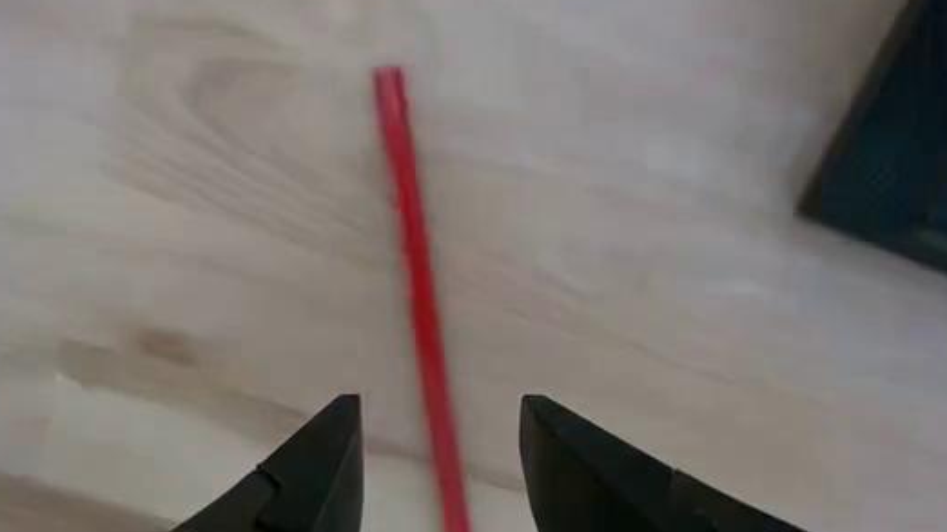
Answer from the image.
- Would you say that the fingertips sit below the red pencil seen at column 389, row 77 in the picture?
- Yes.
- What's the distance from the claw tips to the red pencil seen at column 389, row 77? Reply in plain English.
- The straight-line distance between the gripper tips and the red pencil seen at column 389, row 77 is 9.0 cm.
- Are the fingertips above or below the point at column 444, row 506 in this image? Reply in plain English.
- The fingertips appear above the point at column 444, row 506 in the image.
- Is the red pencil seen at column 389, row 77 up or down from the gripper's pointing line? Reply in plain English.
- In the gripper frame, the vertical direction toward the red pencil seen at column 389, row 77 is up.
